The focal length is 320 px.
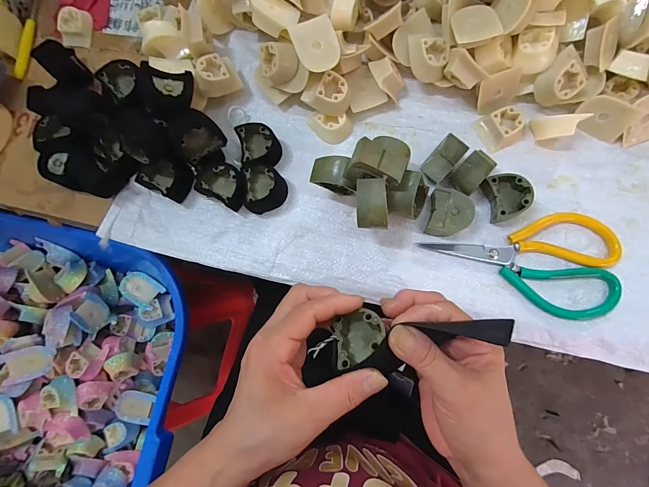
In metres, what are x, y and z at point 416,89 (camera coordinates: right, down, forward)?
(0.108, -0.179, 0.373)

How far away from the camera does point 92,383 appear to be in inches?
18.03

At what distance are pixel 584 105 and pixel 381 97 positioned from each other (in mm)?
211

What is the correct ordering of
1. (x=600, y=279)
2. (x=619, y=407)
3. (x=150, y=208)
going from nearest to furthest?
1. (x=600, y=279)
2. (x=150, y=208)
3. (x=619, y=407)

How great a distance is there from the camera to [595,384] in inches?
35.27

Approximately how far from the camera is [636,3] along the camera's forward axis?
0.984 feet

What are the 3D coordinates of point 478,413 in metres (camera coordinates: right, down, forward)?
(0.096, 0.106, 0.198)

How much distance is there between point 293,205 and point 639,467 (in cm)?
123.1

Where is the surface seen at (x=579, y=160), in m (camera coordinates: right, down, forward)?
(0.274, -0.088, 0.339)

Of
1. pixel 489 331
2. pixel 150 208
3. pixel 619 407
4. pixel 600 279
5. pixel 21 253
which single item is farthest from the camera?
pixel 619 407

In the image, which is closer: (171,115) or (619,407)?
(171,115)

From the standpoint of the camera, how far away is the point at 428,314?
0.227 metres

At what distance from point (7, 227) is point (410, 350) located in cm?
72.6

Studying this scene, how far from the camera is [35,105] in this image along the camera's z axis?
1.178ft

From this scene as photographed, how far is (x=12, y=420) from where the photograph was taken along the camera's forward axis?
17.98 inches

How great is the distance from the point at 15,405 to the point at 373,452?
1.668ft

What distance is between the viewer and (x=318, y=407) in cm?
20.1

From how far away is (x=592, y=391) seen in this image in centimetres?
89.5

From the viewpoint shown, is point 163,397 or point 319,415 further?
point 163,397

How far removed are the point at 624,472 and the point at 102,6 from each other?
152.0 centimetres

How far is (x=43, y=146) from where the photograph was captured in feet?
1.204

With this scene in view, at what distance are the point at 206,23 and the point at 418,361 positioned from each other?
0.418 m

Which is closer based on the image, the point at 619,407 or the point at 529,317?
the point at 529,317
